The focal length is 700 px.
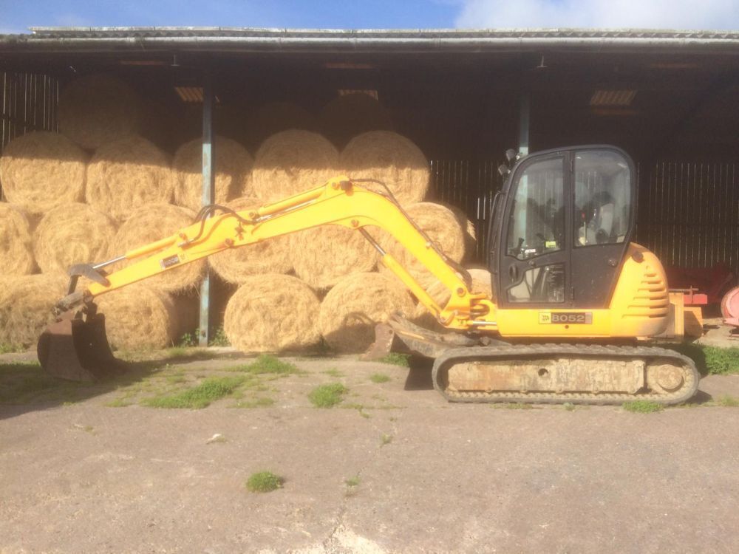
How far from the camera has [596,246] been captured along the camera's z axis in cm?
639

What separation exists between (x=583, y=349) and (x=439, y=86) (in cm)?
610

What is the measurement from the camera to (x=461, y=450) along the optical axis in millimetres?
4977

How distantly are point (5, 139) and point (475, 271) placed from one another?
8.25m

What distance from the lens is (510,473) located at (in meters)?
4.52

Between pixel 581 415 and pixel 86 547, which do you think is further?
pixel 581 415

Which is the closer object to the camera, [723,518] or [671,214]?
[723,518]

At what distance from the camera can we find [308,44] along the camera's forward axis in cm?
886

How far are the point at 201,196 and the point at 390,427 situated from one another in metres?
5.67

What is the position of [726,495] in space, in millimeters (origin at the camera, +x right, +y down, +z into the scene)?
(2118, 1295, 4176)

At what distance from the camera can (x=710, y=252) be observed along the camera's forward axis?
53.4 ft

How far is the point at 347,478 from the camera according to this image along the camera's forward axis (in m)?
4.42

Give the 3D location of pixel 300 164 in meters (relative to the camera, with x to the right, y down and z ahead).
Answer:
(-0.98, -1.60, 9.98)

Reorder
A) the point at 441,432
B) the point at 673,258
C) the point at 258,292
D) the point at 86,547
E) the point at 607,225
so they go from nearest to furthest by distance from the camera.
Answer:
the point at 86,547
the point at 441,432
the point at 607,225
the point at 258,292
the point at 673,258

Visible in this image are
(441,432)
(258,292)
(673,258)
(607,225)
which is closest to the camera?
(441,432)

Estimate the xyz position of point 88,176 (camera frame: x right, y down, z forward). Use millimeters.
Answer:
(-3974, -1425, 9953)

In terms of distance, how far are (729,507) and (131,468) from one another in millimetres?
3641

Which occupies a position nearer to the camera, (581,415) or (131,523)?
(131,523)

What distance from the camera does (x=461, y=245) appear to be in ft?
30.8

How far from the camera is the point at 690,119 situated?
42.0 ft

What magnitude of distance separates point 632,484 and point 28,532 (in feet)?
11.3

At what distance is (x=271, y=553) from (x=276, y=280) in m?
5.93

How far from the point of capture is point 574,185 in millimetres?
6391
